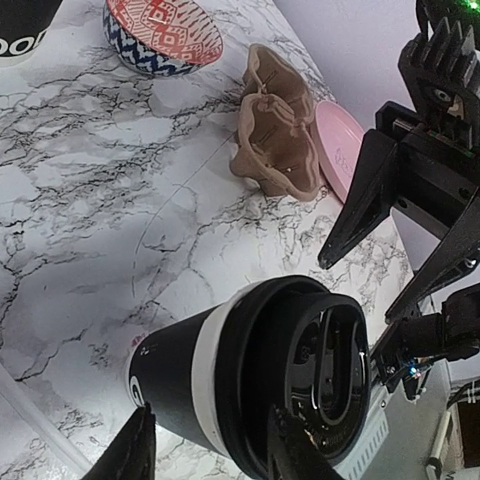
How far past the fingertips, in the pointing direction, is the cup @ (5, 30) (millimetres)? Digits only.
148

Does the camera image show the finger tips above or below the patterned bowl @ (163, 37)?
Below

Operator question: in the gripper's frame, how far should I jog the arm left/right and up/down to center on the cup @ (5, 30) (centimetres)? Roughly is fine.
14 to the left / 15 up

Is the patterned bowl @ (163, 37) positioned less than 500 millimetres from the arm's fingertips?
Yep

